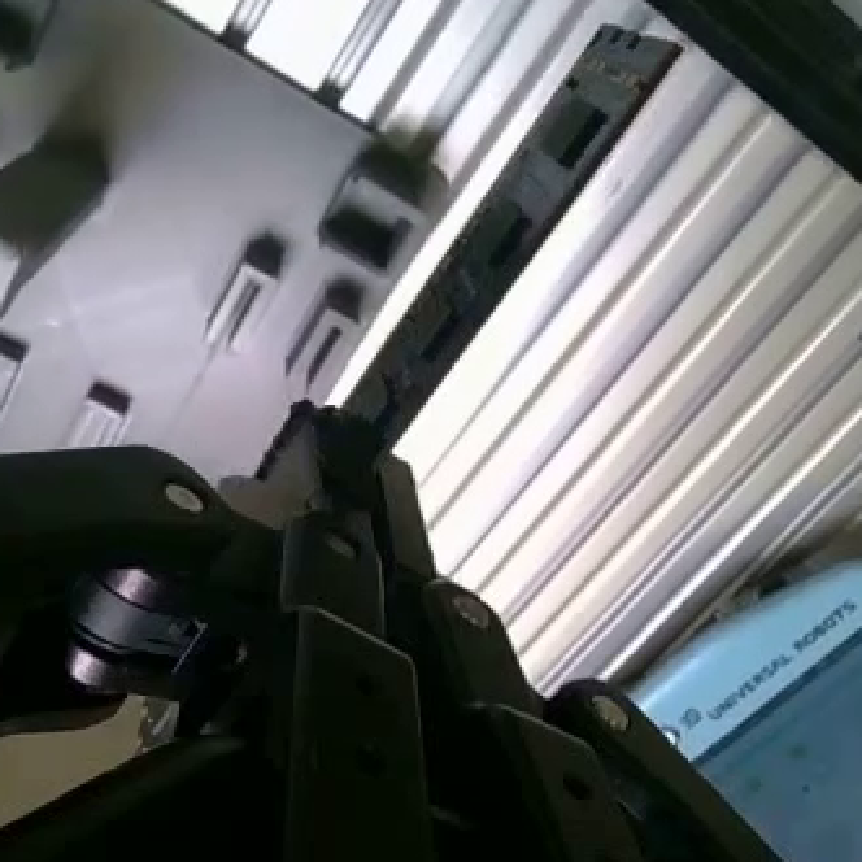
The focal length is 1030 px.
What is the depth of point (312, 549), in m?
0.110
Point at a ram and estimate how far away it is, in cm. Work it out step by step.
Position in the image: (494, 219)
Opposite edges: (366, 417), (643, 37)
Apparent size = sqrt((643 - 366)**2 + (417 - 37)**2) = 470 px
Physical size ~ 6.4 cm
Depth = focal length * physical size / apparent size = 1030 * 6.4 / 470 = 14.0 cm
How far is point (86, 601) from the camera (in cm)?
10.4
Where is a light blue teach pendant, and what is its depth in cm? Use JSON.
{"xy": [860, 738], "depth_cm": 48.0}
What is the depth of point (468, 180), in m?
0.395
